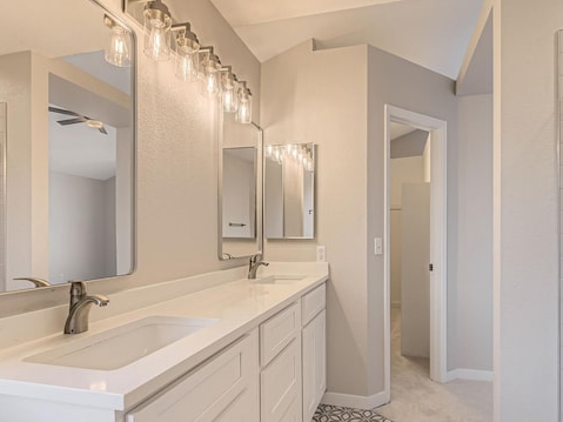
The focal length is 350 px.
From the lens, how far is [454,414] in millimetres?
2125

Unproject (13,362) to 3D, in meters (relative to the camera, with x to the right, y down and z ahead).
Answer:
(-0.60, 0.35, 0.84)

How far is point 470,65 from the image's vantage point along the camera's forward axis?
2340mm

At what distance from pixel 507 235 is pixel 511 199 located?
0.17 meters

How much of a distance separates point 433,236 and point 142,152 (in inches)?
87.3

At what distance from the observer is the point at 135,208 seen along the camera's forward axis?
1403 millimetres

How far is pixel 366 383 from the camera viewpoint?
226 cm

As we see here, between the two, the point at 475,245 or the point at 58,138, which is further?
the point at 475,245

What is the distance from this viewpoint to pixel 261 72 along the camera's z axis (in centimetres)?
271

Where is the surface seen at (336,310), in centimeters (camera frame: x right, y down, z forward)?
(39, 70, 236)

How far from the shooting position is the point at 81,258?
3.91ft

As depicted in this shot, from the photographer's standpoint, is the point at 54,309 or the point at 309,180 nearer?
the point at 54,309

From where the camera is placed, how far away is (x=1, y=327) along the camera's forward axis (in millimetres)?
934

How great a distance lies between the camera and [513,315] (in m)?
1.52

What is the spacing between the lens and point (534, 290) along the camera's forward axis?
59.0 inches

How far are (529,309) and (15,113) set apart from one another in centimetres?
205

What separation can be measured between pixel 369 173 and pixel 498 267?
1.04 metres

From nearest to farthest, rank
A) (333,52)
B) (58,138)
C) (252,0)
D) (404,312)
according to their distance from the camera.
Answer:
(58,138)
(252,0)
(333,52)
(404,312)

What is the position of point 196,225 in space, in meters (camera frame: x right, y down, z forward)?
(-0.42, 0.08, 1.82)

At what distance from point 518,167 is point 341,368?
1.66 metres

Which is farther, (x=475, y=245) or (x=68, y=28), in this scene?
(x=475, y=245)

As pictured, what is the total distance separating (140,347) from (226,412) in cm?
40

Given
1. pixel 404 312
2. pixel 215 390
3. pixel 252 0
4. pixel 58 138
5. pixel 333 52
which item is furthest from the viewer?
pixel 404 312
